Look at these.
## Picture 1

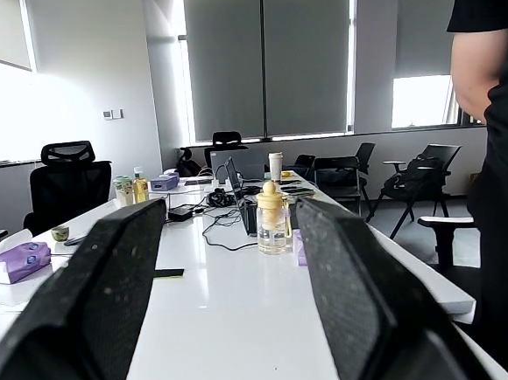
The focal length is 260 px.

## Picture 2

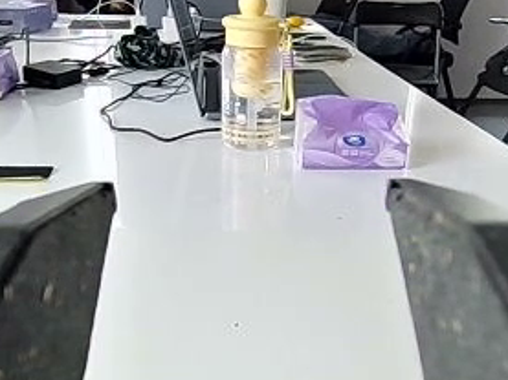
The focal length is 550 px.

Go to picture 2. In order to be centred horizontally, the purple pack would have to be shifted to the left.
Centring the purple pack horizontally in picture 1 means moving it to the right.
